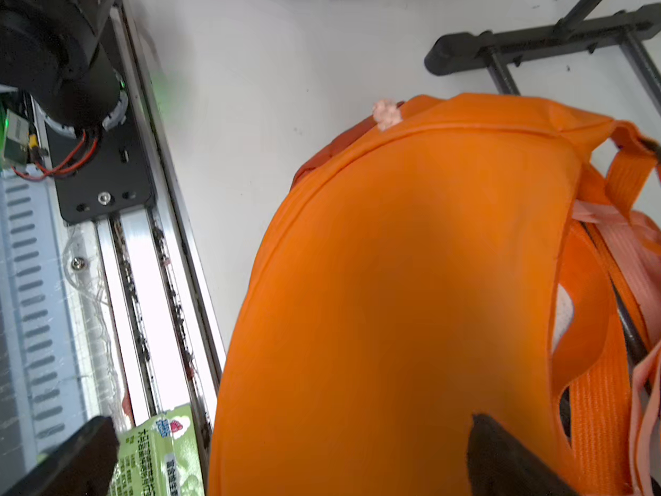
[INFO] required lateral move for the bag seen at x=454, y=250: Right
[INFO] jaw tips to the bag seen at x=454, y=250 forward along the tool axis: 10.7 cm
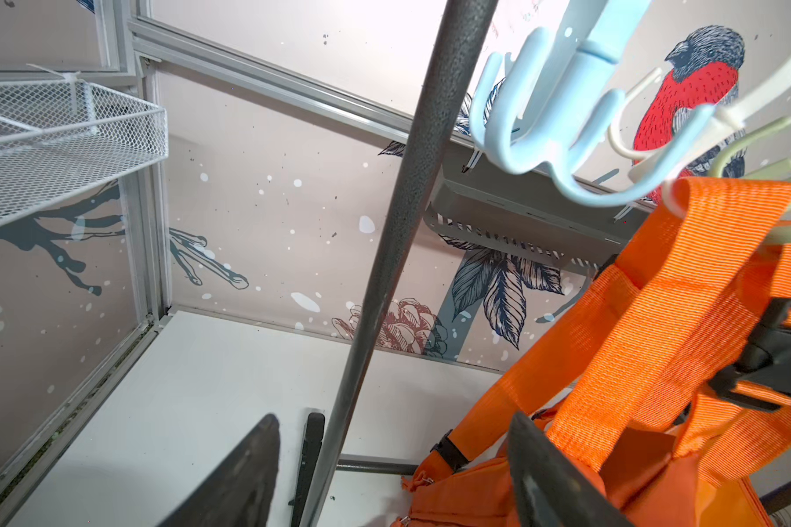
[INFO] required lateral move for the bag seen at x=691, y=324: Right
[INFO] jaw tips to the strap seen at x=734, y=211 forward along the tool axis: 7.1 cm
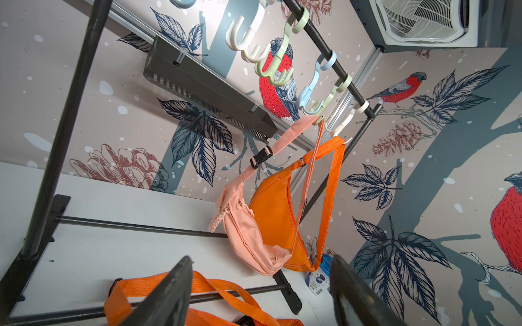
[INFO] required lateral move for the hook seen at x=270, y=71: Right
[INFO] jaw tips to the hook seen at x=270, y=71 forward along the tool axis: 30.4 cm
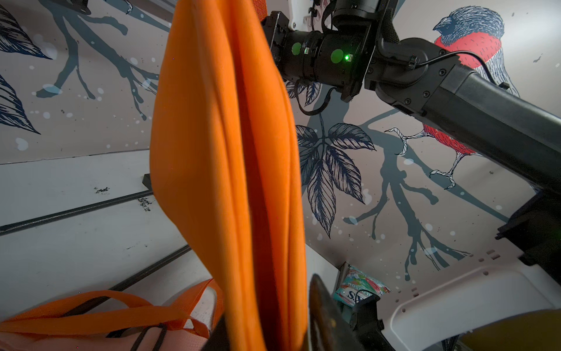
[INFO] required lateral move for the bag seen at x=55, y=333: Left
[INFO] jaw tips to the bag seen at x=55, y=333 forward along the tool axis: 6.2 cm
